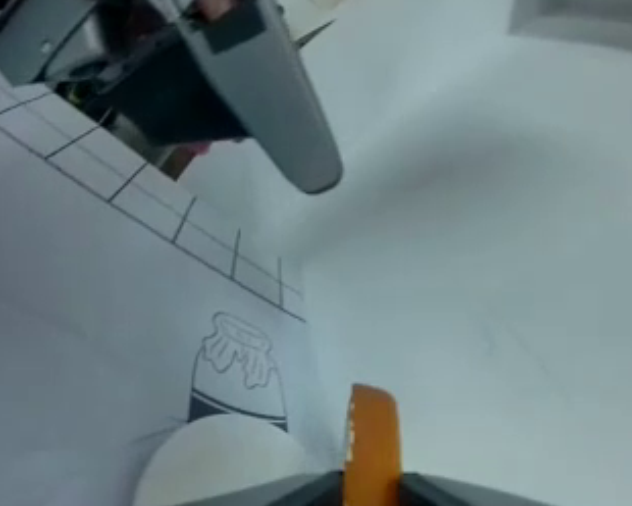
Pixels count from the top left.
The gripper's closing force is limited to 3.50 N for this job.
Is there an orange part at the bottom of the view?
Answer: Yes, there is.
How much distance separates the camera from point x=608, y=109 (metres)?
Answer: 0.231
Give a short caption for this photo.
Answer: Gripper view of a white surface with line art
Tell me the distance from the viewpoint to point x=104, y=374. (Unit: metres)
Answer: 0.165
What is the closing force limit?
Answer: The closing force limit is 3.50 N.
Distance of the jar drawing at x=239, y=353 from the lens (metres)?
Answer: 0.259
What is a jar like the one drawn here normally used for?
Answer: Storing food or preserves
